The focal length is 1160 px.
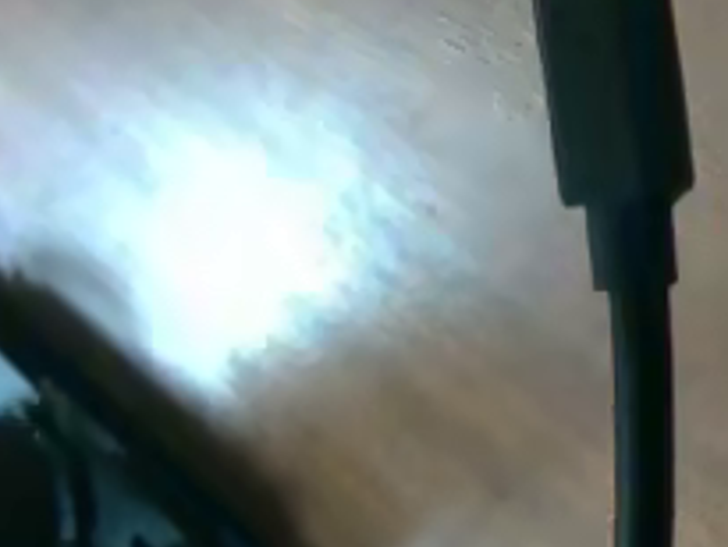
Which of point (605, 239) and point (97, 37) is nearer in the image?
point (605, 239)

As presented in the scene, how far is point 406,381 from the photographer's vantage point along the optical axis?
34.9cm

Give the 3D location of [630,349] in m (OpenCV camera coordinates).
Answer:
(0.022, 0.006, 0.092)

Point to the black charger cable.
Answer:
(637, 428)

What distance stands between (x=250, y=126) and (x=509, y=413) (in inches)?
5.29

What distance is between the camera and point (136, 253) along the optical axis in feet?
1.408

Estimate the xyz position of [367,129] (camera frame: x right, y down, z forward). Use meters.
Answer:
(0.003, -0.044, 0.359)

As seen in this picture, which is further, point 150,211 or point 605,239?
point 150,211

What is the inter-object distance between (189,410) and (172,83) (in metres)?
0.111

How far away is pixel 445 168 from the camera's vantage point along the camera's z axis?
1.114 ft

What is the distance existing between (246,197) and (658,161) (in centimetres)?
31.2

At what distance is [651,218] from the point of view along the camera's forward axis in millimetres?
89

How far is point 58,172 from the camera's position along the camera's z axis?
45.9cm

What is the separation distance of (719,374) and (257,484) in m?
0.168

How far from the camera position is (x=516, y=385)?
0.323m

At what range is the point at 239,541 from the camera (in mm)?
384

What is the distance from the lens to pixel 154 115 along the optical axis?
42.3cm
